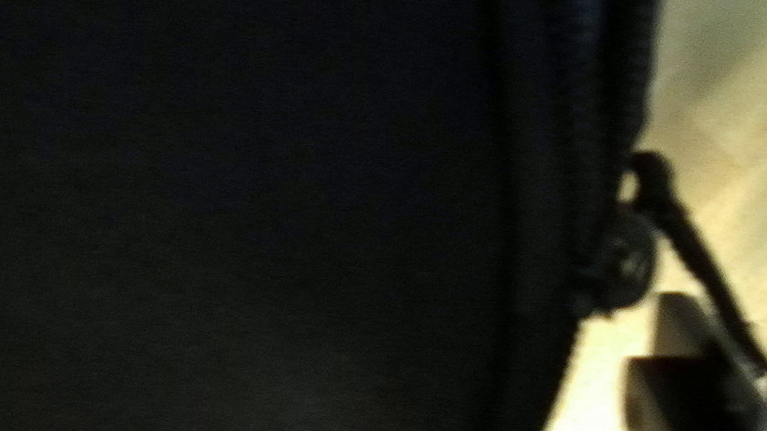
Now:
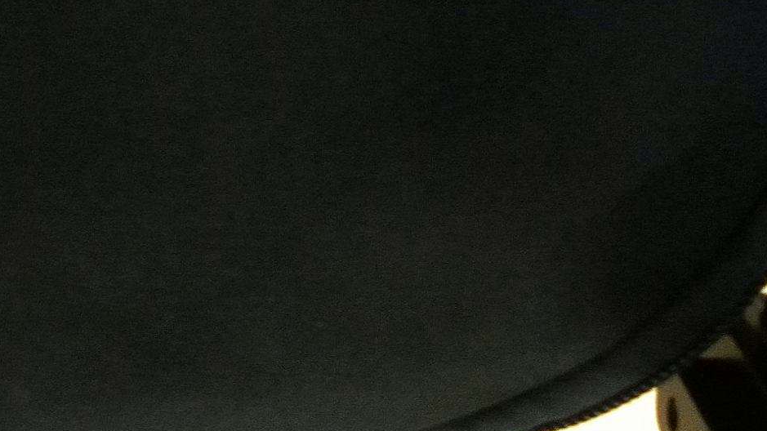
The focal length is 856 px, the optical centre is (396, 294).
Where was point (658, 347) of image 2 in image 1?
moved
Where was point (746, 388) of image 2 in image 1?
on the gripper
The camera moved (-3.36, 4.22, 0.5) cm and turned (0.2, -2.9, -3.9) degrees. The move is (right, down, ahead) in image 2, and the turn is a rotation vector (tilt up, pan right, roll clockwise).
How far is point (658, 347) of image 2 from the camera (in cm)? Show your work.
Same point in image 1: it moved, so can't triangulate
Depth ≈ 11.8 cm
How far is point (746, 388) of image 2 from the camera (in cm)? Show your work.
Same point in image 1: it moves with the camera, so can't triangulate
Depth ≈ 13.0 cm
